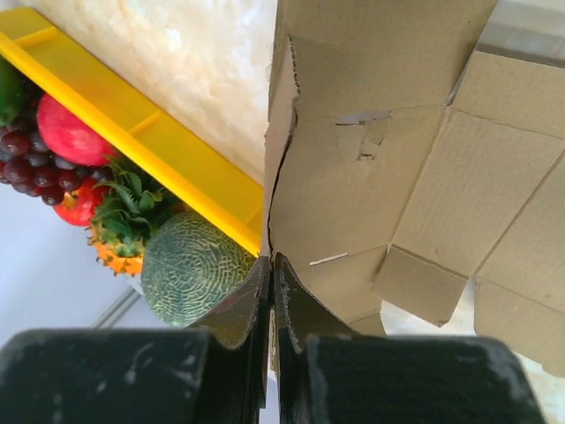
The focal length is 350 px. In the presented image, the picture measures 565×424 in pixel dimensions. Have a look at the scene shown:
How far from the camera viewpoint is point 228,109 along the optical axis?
27.6 centimetres

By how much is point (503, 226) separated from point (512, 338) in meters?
0.08

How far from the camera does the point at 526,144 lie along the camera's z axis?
0.564ft

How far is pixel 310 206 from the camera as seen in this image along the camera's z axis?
196 mm

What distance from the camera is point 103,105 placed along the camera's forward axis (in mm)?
290

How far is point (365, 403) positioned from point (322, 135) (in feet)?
0.51

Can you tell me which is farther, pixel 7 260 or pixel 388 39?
pixel 7 260

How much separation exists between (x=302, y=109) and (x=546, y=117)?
11.5cm

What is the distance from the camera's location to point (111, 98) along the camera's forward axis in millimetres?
300

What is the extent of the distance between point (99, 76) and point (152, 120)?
0.07 metres

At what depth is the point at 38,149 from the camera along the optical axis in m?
0.33

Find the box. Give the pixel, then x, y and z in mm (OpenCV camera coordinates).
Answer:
(380, 159), at (56, -32, 197)

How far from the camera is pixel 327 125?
0.17m

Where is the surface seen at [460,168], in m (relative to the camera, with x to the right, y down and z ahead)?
(0.101, -0.027, 0.196)

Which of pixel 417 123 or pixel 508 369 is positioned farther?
pixel 417 123

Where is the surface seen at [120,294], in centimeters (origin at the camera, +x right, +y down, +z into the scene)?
(-39.2, 19.3, 83.2)

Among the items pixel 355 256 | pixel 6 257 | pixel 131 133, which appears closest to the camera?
pixel 355 256

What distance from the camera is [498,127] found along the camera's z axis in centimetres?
17.4
